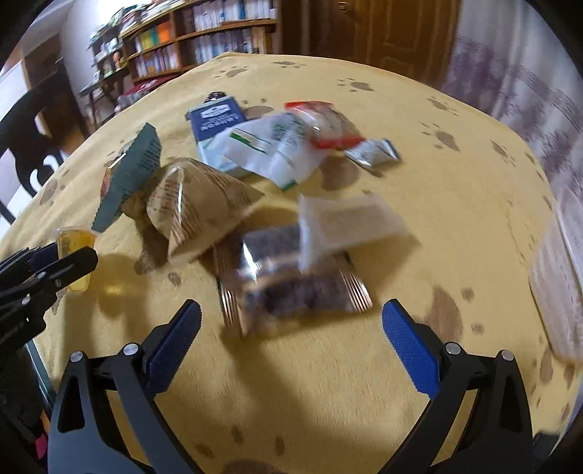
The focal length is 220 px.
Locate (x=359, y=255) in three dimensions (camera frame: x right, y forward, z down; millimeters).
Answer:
(45, 140, 11)

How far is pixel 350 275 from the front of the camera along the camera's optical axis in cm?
12.4

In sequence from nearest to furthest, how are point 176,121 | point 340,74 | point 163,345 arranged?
1. point 163,345
2. point 176,121
3. point 340,74

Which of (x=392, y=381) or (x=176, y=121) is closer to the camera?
(x=392, y=381)

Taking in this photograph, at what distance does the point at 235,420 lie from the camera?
90 millimetres

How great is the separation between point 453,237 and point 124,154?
0.829ft

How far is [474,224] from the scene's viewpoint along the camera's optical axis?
14.9 cm

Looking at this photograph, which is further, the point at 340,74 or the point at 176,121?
the point at 340,74

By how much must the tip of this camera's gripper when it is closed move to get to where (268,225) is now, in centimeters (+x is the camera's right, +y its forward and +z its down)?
(-1.6, 2.4, -4.5)

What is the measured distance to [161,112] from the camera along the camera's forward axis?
9.80 inches

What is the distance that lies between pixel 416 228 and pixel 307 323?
0.346ft

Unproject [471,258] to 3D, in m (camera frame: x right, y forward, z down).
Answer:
(0.144, 0.133, 0.015)

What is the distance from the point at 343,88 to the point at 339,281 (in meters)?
0.308

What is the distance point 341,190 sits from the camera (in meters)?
0.169

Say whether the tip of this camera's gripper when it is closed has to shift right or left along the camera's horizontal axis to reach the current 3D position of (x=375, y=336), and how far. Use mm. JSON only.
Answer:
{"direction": "right", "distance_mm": 48}

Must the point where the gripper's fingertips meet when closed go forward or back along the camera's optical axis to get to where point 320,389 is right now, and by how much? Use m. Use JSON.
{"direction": "back", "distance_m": 0.030}

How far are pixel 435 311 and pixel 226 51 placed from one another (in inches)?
62.66

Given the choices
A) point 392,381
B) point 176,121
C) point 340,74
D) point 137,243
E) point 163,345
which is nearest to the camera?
point 163,345

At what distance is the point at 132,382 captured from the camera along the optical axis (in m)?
0.046

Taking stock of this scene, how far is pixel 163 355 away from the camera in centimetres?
6.7

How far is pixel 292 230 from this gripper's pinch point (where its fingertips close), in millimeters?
41

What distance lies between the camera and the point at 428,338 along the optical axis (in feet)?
0.231

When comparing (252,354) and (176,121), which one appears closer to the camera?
(252,354)

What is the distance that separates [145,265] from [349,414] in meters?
0.165

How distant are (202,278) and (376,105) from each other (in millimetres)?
299

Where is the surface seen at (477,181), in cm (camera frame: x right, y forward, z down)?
(21.1, 17.8, -6.5)

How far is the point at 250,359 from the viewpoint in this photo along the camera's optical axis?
0.359ft
